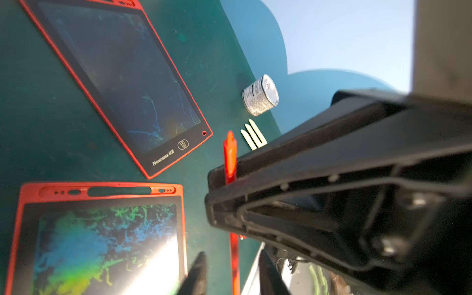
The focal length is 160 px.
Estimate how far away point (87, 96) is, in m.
0.175
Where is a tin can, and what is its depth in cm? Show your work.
Position in the image: (259, 93)
Edges: (244, 103), (275, 87)
Span in the image = sqrt((275 - 244)^2 + (103 - 87)^2) = 35 px
Physical span ≈ 8.9 cm
Distance from the camera = focal length * physical span / span in the image = 160 * 8.9 / 35 = 40.7 cm
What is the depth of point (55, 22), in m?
0.169
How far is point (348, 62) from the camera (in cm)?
42.9
